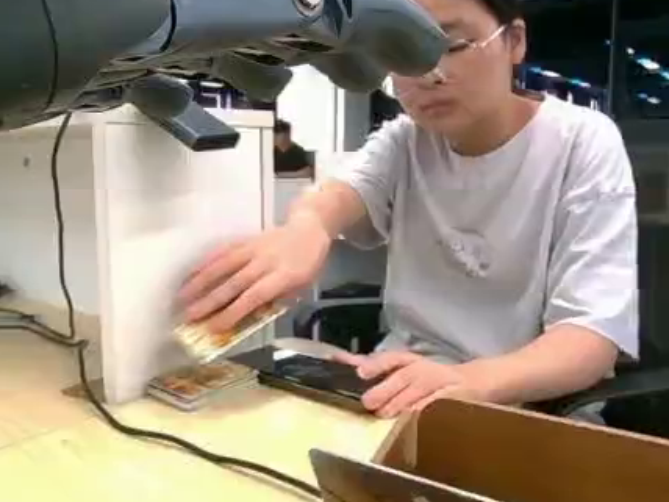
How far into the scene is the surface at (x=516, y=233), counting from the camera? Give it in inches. 28.9
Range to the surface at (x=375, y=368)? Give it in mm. 592
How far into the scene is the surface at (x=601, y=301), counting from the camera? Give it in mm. 674
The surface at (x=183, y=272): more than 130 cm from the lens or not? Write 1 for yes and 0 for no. 0
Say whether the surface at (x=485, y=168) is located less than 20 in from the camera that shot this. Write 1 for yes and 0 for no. 0
